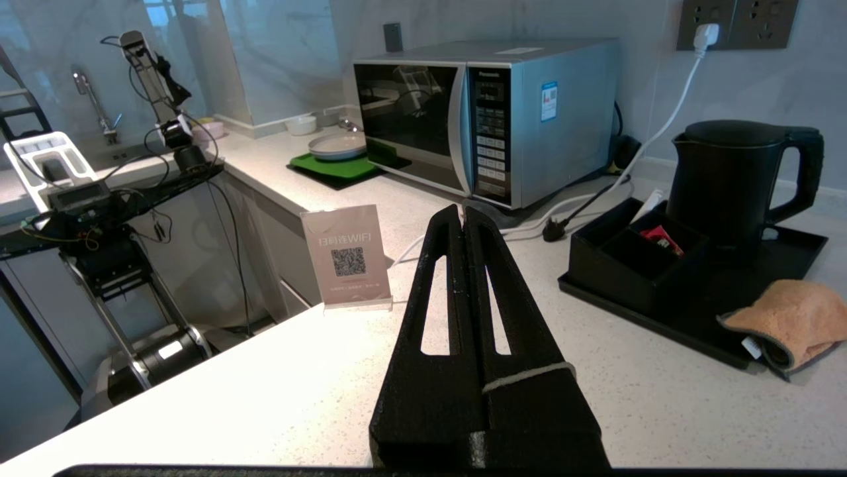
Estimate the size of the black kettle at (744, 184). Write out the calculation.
Real size ≈ 19.3 cm
Endpoints: (737, 260), (750, 122)
Size in pixels = √((750 - 737)² + (260 - 122)²) = 139 px
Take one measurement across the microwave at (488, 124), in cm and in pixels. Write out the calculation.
Real size ≈ 56.2 cm
Endpoints: (362, 127), (612, 123)
Size in pixels = √((612 - 362)² + (127 - 123)²) = 250 px
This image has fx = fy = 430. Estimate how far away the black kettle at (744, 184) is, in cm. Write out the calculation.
Depth = focal length × real size / size in pixels = 430 × 19.3 / 139 = 59.7 cm
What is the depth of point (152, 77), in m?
1.28
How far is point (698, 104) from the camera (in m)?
0.81
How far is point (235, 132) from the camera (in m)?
1.69
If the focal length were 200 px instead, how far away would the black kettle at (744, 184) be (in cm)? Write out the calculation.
Depth = focal length × real size / size in pixels = 200 × 19.3 / 139 = 27.8 cm
